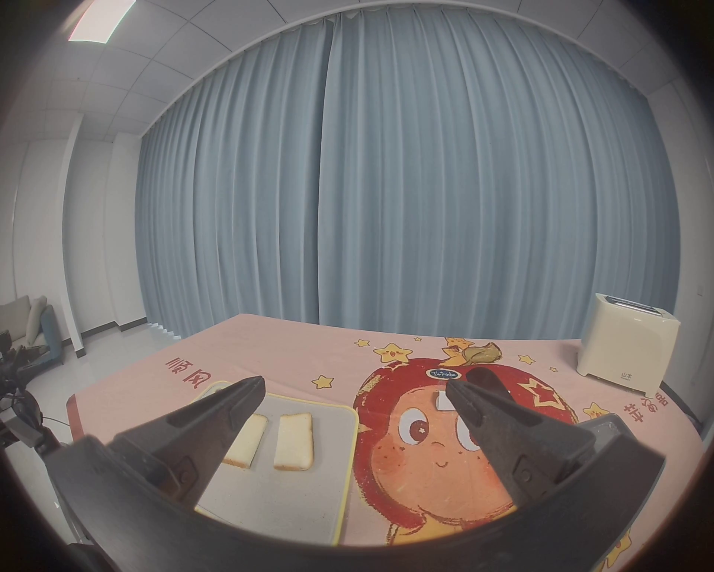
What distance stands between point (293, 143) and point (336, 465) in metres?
1.302

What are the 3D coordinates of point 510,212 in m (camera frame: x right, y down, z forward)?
(0.725, -0.348, 0.724)

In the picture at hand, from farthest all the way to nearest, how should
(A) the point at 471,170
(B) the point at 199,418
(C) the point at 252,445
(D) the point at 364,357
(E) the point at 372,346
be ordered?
1. (A) the point at 471,170
2. (E) the point at 372,346
3. (D) the point at 364,357
4. (C) the point at 252,445
5. (B) the point at 199,418

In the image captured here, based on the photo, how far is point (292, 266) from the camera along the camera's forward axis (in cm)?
107.7

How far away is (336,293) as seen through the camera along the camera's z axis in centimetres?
104.0

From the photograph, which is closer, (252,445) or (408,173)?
(252,445)

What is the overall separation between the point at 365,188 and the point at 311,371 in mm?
849

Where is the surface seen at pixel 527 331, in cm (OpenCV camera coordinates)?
(93.5, 24.5, 82.4)

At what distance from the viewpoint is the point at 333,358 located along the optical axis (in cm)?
38.9

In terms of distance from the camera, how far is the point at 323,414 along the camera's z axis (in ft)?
0.783

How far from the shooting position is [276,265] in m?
1.091

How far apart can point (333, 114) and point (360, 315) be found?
1.111 metres

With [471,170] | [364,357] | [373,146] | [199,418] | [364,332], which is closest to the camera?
[199,418]

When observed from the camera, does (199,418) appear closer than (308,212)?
Yes

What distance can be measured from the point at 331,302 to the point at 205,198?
128.9 cm

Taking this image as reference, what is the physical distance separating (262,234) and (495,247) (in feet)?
4.232

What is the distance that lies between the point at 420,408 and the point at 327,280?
2.733ft

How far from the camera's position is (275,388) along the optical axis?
0.946 ft

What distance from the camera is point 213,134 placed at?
41.83 inches

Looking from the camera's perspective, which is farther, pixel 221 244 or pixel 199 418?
pixel 221 244

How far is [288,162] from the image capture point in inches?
37.44

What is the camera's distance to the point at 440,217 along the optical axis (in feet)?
2.733

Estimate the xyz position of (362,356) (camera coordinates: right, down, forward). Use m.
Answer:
(0.014, 0.148, 0.396)
